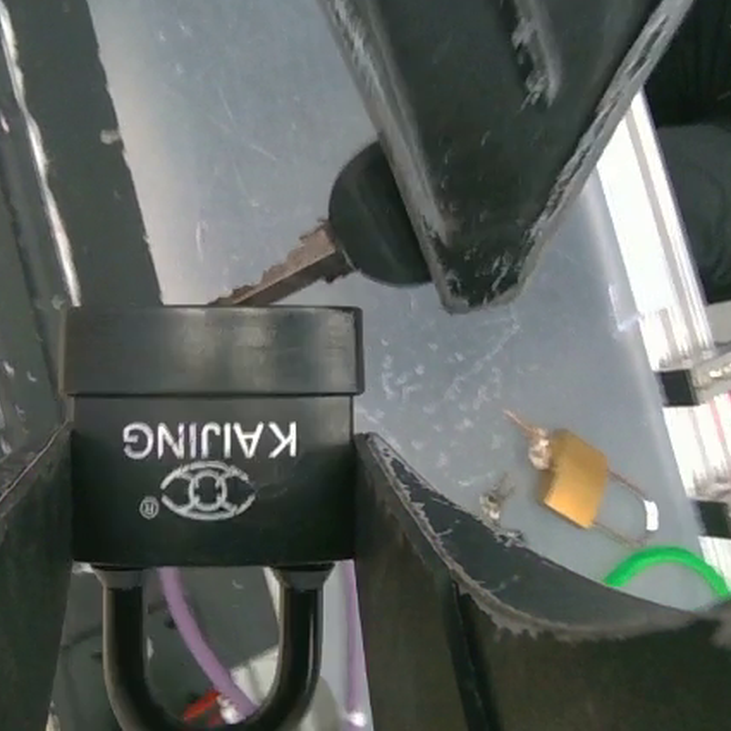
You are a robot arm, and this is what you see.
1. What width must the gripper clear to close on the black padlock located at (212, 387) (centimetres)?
Approximately 4.8 centimetres
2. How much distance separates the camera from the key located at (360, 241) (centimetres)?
Approximately 12.6 centimetres
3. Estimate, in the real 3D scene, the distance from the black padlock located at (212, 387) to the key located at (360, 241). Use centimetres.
Approximately 3.5 centimetres
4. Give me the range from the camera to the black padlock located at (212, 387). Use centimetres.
Approximately 12.4 centimetres
